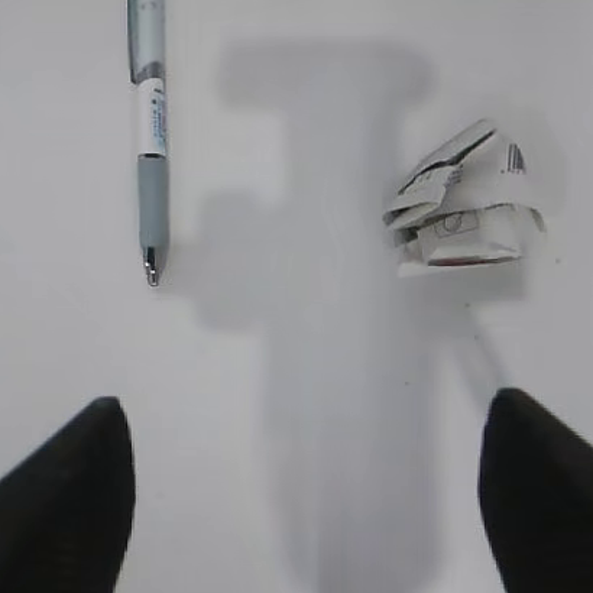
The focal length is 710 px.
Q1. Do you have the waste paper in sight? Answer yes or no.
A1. yes

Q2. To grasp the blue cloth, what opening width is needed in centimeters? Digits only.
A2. not in view

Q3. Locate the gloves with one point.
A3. no gloves visible

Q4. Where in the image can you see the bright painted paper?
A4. can't see any bright painted paper

